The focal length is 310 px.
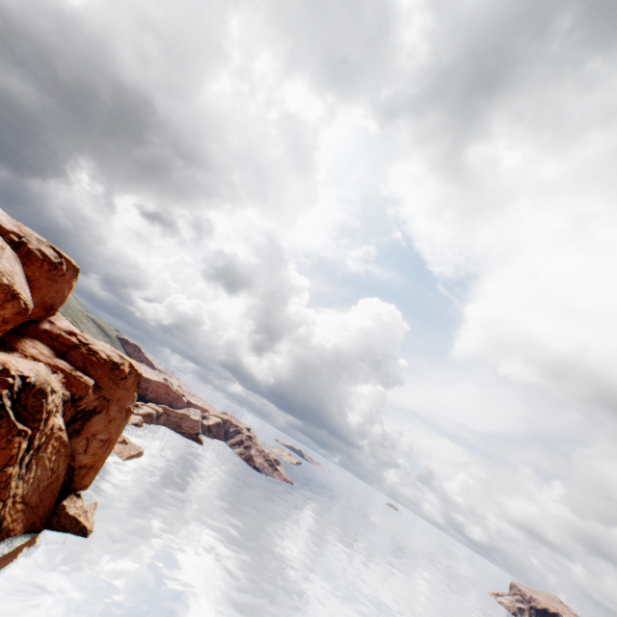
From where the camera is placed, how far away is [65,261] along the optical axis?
1661 inches

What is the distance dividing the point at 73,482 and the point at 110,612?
2210 cm

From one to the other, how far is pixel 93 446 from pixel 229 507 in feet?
134

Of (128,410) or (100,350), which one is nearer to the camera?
(100,350)

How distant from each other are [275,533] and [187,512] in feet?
86.4

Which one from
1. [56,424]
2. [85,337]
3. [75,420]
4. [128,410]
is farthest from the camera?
[128,410]

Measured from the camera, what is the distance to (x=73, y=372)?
147 feet

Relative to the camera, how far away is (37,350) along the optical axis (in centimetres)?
4241

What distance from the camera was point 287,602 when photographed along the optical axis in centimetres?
5072

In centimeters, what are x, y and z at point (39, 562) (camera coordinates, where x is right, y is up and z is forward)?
(-2809, -2648, 3216)

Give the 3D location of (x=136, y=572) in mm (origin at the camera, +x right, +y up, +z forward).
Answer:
(-21458, -32879, 38469)

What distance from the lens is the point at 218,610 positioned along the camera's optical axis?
40.0m

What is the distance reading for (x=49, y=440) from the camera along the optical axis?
37.2m

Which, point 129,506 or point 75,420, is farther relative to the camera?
point 129,506

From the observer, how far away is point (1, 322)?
32094 millimetres

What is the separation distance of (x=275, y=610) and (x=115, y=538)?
26.1 meters

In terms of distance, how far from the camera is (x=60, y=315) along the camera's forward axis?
49500mm

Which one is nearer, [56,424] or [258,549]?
[56,424]

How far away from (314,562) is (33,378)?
2855 inches

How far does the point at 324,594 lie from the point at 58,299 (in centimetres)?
7090

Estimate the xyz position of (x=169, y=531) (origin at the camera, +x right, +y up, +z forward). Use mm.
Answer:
(-22945, -36760, 50812)

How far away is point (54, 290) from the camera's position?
42.5 meters

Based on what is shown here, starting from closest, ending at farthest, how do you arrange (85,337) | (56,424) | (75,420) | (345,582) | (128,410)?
1. (56,424)
2. (75,420)
3. (85,337)
4. (128,410)
5. (345,582)
